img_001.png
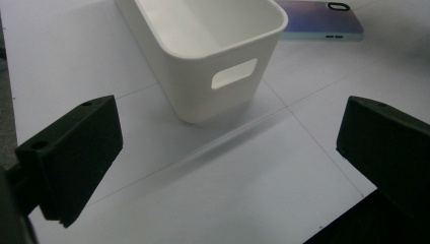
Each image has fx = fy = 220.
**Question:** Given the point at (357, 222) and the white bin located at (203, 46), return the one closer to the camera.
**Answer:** The point at (357, 222)

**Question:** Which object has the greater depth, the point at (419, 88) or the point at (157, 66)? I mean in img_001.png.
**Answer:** The point at (419, 88)

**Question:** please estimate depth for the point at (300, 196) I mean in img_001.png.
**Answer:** ~19.0 centimetres

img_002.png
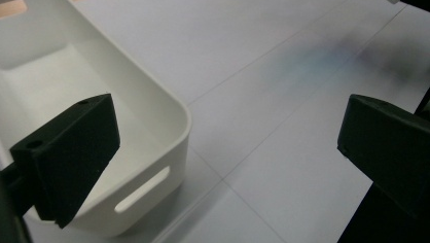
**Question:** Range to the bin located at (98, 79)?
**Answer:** ~27.4 centimetres

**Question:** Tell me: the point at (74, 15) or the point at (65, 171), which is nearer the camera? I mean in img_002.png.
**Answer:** The point at (65, 171)

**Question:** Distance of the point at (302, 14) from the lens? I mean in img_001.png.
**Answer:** ~30.5 centimetres

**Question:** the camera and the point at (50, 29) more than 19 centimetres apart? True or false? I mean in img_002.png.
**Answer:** True

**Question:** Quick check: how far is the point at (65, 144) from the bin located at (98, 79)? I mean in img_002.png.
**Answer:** ~24.3 centimetres

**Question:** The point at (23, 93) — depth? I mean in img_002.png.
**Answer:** ~25.6 centimetres

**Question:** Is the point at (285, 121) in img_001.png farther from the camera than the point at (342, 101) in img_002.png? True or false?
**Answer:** False

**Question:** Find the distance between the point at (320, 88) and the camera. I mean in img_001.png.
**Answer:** ~25.2 centimetres

